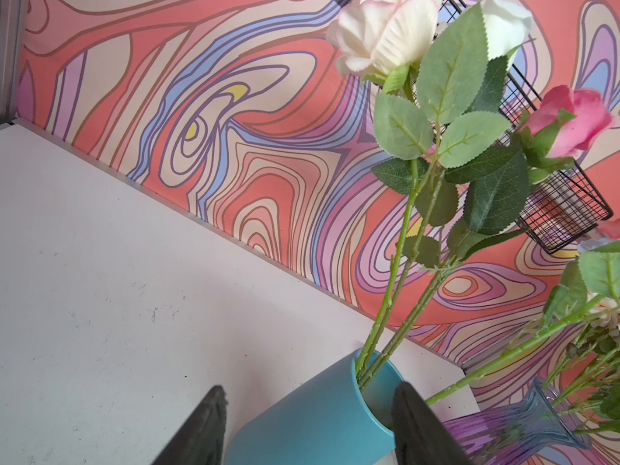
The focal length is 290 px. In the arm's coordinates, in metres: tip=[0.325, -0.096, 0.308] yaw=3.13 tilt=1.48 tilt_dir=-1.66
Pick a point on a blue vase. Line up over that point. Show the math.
Blue vase: pixel (307, 431)
Going straight down, the gripper lands: below the picture
Offset right in the picture: about 0.108 m
Offset up in the picture: about 0.073 m
Picture right, in the arm's axes = (cos(yaw), sin(yaw)) = (cos(3.13), sin(3.13)) = (-1.000, 0.012)
Picture up, in the arm's axes = (-sin(yaw), cos(yaw)) = (-0.012, -1.000)
Move = offset right * picture right + offset up * picture up = 0.108 * (-1.000, 0.012) + 0.073 * (-0.012, -1.000) = (-0.109, -0.072) m
Goal = tip + move = (0.325, -0.096) + (-0.109, -0.072) = (0.216, -0.168) m
Length of the move = sqrt((-0.109)^2 + (-0.072)^2) = 0.131 m
Lined up before moving (within 0.02 m)? 0.131 >= 0.02, so no
